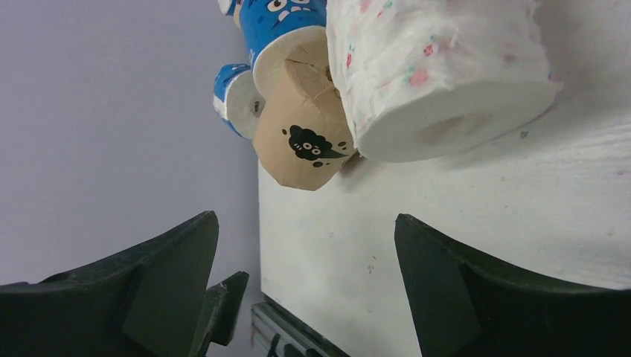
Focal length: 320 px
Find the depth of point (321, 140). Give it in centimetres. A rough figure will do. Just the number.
28
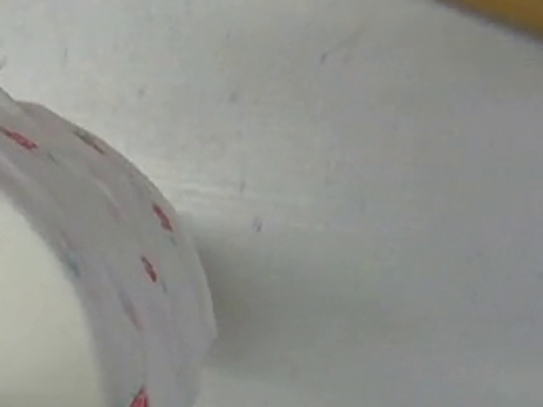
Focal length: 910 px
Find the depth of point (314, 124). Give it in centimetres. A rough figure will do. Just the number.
37
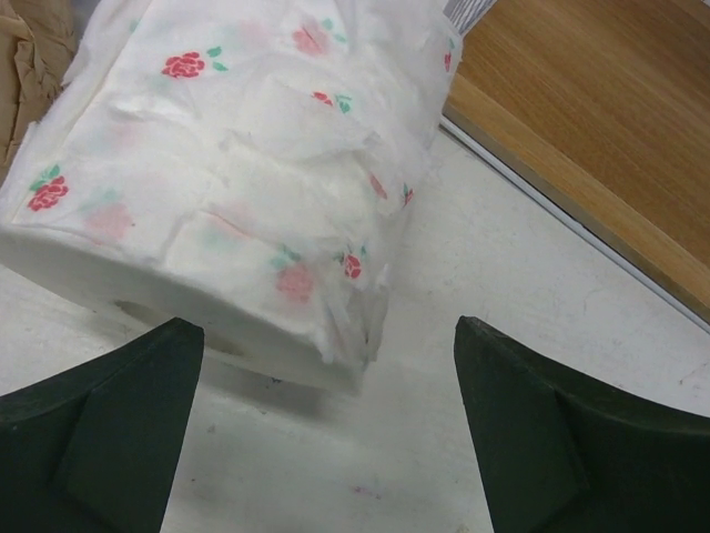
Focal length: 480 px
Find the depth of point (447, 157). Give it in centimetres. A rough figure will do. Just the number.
24
